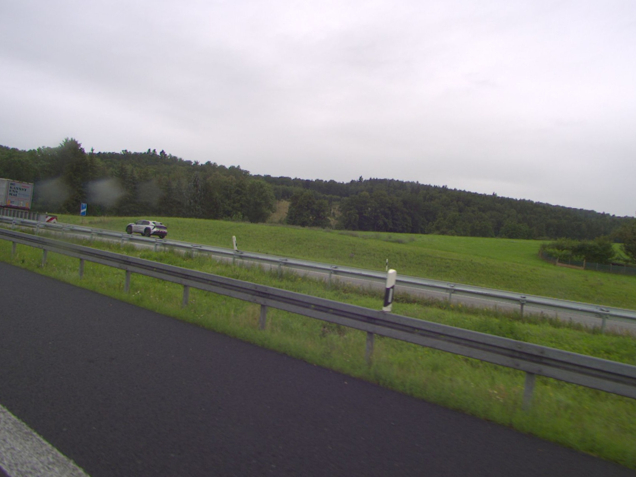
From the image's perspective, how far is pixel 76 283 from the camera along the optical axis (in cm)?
920

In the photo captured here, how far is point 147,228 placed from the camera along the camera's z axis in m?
40.1

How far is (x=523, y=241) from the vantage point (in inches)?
2353

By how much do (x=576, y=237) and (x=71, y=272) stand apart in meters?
49.4

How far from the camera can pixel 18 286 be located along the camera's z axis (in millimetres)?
7949

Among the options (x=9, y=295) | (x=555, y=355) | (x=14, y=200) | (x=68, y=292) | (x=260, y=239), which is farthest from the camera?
(x=14, y=200)

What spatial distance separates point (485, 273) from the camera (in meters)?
30.6

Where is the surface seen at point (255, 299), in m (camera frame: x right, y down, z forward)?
(-1.02, 0.96, 6.48)

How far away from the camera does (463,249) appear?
143 ft

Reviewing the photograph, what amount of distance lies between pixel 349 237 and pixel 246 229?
12.4 metres

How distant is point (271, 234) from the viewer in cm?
4363

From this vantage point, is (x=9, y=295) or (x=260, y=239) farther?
(x=260, y=239)

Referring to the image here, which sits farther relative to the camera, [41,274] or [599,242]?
[599,242]

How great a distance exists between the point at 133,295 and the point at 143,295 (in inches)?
7.0

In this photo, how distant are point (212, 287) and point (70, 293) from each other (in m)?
3.05

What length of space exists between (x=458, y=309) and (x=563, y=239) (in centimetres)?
4184

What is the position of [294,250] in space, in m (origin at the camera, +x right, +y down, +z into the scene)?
(-2.24, 1.10, 38.53)

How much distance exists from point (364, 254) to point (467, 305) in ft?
80.5

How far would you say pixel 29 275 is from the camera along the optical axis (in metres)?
9.38

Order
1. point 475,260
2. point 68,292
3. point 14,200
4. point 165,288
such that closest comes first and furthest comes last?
point 68,292
point 165,288
point 475,260
point 14,200

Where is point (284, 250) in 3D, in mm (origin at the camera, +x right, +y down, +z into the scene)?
(-3235, 1105, 38739)

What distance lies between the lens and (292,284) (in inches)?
480

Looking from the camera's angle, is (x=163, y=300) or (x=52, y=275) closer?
(x=163, y=300)
